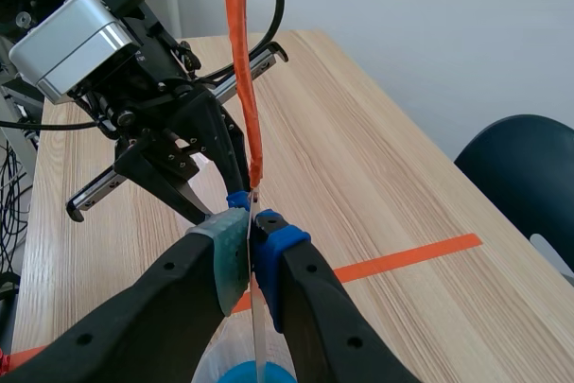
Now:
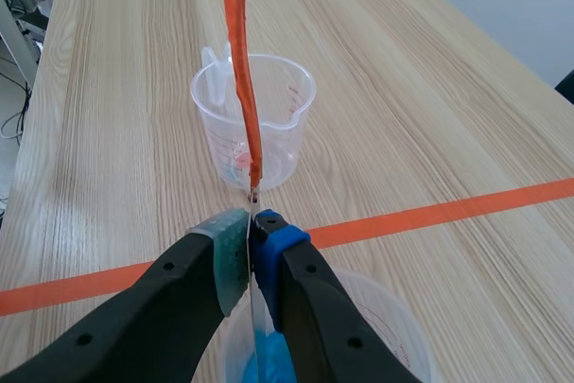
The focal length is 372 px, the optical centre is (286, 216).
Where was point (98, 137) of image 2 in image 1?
[91, 219]
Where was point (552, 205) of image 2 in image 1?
[441, 260]
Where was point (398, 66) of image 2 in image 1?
[332, 146]
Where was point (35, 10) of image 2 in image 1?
[17, 77]
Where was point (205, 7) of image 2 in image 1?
hidden
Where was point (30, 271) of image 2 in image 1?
[45, 334]
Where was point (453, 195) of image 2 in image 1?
[368, 255]
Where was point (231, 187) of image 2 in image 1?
hidden
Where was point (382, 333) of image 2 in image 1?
hidden
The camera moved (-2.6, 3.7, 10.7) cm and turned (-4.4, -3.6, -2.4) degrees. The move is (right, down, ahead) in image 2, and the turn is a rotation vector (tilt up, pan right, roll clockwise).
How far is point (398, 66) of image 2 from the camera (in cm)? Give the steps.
In image 1: (332, 146)
Lens distortion: small
With the camera's turn undone = (332, 146) rotated by (4.4, 3.6, 2.4) degrees = (361, 118)
Parallax in y = 118 - 66 = 52 px
Pixels from centre = 118 - 216 = -98 px
Depth = (focal length * move down - pixels from centre * move ahead) / parallax = (372 * 3.7 - (-98) * 10.7) / 52 = (1376.4 - (-1048.6)) / 52 = 2425 / 52 = 46.6 cm
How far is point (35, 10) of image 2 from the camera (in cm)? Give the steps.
In image 1: (17, 77)
Lens distortion: too large to triangulate
Depth by eye: about 105.9 cm
